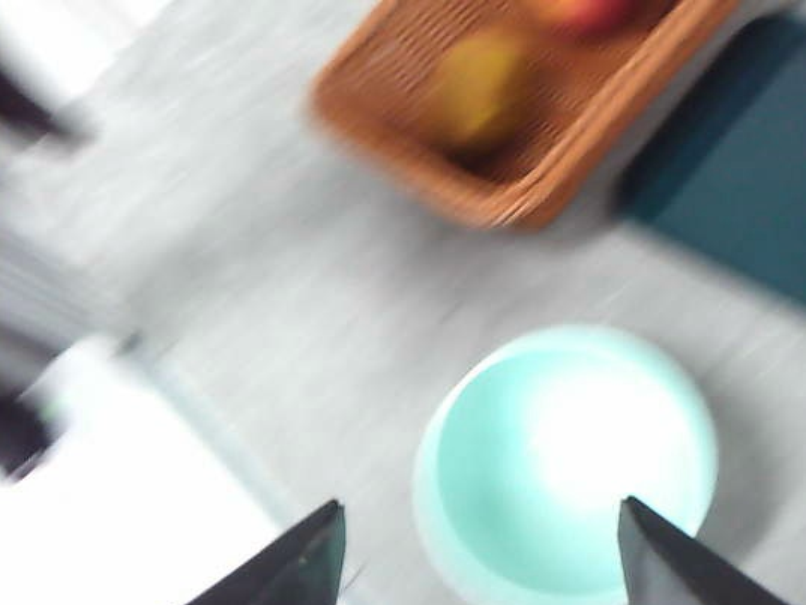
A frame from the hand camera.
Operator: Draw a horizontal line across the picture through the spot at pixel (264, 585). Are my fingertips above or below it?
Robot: above
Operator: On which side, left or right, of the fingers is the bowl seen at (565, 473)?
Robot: right
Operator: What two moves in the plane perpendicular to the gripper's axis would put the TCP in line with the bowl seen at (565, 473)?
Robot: right 1.6 inches and down 4.0 inches
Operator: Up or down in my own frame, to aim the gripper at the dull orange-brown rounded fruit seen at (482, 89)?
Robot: up
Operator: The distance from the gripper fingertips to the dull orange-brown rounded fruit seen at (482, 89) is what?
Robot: 12.3 inches
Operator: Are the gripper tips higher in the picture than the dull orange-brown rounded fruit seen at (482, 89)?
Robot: no
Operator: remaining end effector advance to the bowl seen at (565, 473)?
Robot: 7.2 inches
